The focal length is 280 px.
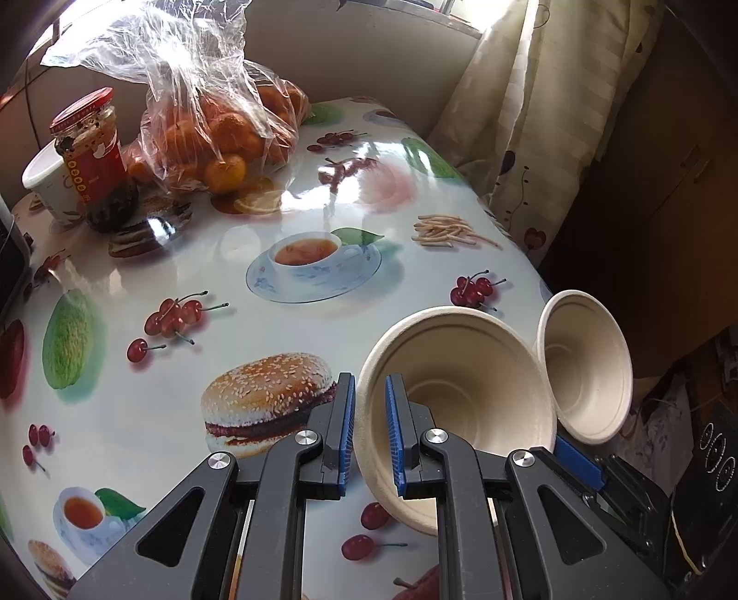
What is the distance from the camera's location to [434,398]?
18.0 centimetres

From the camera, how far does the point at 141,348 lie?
0.153 m

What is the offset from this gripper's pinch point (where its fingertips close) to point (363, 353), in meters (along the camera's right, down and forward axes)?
(-0.002, -0.005, 0.063)

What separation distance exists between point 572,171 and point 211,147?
0.483m

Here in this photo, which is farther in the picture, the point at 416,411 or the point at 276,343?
the point at 276,343

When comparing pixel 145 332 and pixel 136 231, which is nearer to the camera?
pixel 145 332

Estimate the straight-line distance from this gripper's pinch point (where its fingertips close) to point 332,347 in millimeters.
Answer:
65

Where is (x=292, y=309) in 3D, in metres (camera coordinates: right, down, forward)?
(-0.053, -0.001, 0.196)

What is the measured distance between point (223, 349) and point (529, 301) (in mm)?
271

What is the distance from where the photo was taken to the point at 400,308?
21.8cm

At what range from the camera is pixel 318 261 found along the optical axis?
0.222 meters

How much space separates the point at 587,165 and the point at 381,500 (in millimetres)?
511

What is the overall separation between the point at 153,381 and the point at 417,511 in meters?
0.178

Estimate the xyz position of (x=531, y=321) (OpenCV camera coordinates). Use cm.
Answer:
(15.7, 1.0, 23.9)

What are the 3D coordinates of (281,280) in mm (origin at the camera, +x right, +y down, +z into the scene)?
(-64, -22, 205)

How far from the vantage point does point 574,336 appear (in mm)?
215

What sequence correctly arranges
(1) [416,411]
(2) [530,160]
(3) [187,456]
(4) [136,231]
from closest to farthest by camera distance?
(1) [416,411] < (3) [187,456] < (4) [136,231] < (2) [530,160]

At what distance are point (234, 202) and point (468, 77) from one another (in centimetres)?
51.1

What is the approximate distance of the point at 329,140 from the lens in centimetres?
31.3

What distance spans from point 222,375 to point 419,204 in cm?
24.1

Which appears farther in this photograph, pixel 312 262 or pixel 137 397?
pixel 312 262

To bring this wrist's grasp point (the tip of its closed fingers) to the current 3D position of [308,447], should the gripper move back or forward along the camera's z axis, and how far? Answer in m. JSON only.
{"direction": "back", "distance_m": 0.055}

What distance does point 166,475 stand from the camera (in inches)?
4.78

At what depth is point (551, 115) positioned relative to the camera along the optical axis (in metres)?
0.273

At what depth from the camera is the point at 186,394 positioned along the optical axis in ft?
0.492

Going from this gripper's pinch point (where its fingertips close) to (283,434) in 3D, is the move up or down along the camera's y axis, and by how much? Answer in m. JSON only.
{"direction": "down", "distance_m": 0.040}

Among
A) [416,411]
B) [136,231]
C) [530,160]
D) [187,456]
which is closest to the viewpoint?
[416,411]
